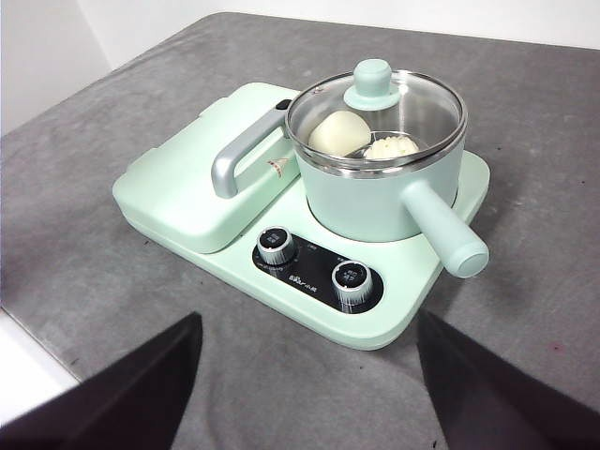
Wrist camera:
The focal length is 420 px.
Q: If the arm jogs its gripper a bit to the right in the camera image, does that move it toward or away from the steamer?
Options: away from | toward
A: toward
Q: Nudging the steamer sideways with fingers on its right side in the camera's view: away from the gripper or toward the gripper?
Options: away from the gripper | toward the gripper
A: toward the gripper
